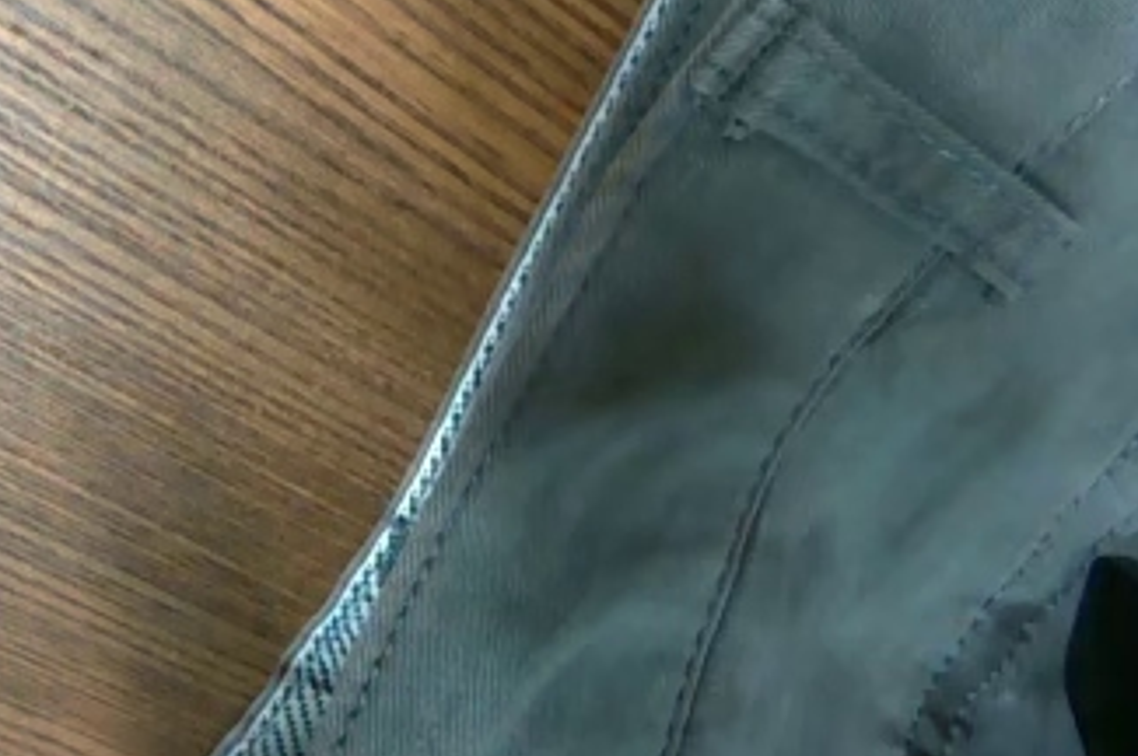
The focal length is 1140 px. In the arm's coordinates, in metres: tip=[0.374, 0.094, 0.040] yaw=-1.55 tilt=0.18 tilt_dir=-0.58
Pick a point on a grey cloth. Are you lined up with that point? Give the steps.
Grey cloth: pixel (1094, 232)
Going straight down, the gripper lands at: (484, 359)
Gap right in the picture: about 0.080 m
Gap up in the picture: about 0.014 m
Picture right, in the arm's axes = (cos(yaw), sin(yaw)) = (cos(-1.55), sin(-1.55)) = (0.021, -1.000)
Picture up, in the arm's axes = (-sin(yaw), cos(yaw)) = (1.000, 0.021)
Move = gap right * picture right + gap up * picture up = 0.080 * (0.021, -1.000) + 0.014 * (1.000, 0.021) = (0.016, -0.080) m
Target = tip + move = (0.374, 0.094) + (0.016, -0.080) = (0.390, 0.014) m
Length of the move = sqrt(0.016^2 + (-0.080)^2) = 0.082 m
Lined up (within 0.02 m)? 0.082 >= 0.02, so no
